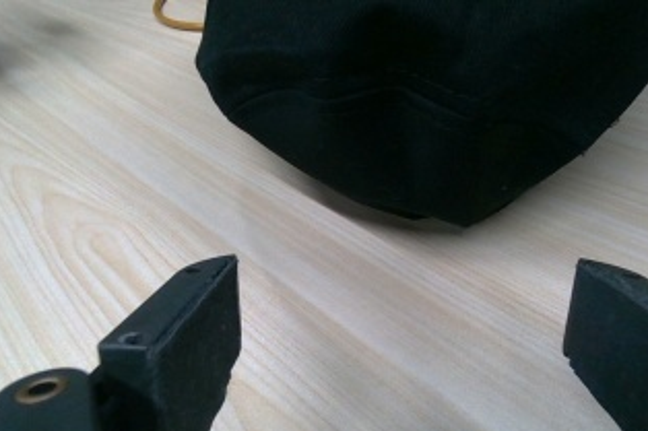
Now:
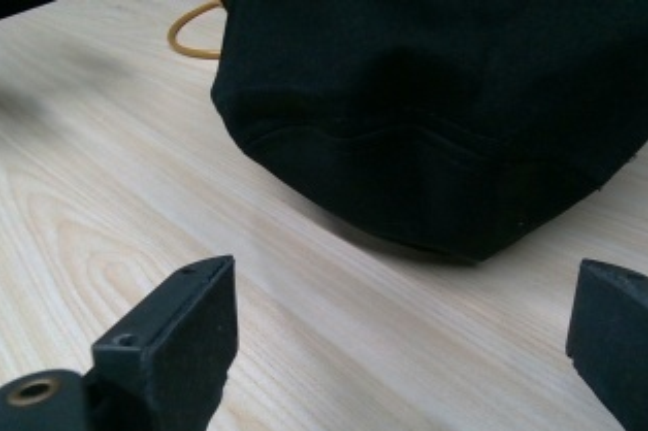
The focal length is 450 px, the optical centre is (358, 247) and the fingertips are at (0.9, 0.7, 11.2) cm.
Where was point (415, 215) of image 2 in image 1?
[399, 180]
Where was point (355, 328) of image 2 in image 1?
[341, 294]
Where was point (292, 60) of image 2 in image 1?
[273, 21]
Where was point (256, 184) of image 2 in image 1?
[243, 155]
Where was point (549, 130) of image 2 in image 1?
[533, 93]
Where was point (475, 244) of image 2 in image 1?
[459, 210]
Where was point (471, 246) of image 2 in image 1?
[455, 212]
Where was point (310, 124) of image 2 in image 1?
[294, 87]
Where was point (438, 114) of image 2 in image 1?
[420, 76]
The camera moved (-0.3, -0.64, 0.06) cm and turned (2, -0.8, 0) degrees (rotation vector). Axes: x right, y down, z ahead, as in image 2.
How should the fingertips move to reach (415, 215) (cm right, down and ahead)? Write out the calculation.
In image 1: (399, 180)
Lens distortion: small
With the camera's turn undone = (399, 180) rotated by (-2, 0.8, 0) degrees = (405, 196)
Shift in y = 196 - 215 = -19 px
Pixels from centre = 196 - 247 = -51 px
Depth = (focal length · move down - pixels from centre · move ahead) / shift = (450 · (-0.64) - (-51) · 0.06) / (-19) = (-288 - (-3.06)) / (-19) = -284.94 / (-19) = 15.0 cm
Right of the camera = (x - centre x) · depth / focal length = (415 - 358) · 15.0 / 450 = 1.9 cm
Down from the camera = (y - centre y) · depth / focal length = (215 - 247) · 15.0 / 450 = -1.1 cm
From the fingertips = (right, down, depth) - fingertips = (1.9, -1.1, 15.0) - (0.9, 0.7, 11.2) = (1.0, -1.8, 3.8) cm
Is that point where the fingertips would close? no
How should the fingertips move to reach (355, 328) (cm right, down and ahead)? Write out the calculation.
In image 1: (341, 294)
Lens distortion: small
With the camera's turn undone = (341, 294) rotated by (-2, 0.8, 0) degrees = (347, 310)
Shift in y = 310 - 328 = -18 px
Pixels from centre = 310 - 247 = 63 px
Depth = (focal length · move down - pixels from centre · move ahead) / shift = (450 · (-0.64) - 63 · 0.06) / (-18) = (-288 - 3.78) / (-18) = -291.78 / (-18) = 16.2 cm
Right of the camera = (x - centre x) · depth / focal length = (355 - 358) · 16.2 / 450 = -0.1 cm
Down from the camera = (y - centre y) · depth / focal length = (328 - 247) · 16.2 / 450 = 2.9 cm
From the fingertips = (right, down, depth) - fingertips = (-0.1, 2.9, 16.2) - (0.9, 0.7, 11.2) = (-1.0, 2.2, 5.0) cm
Is that point where the fingertips would close? no
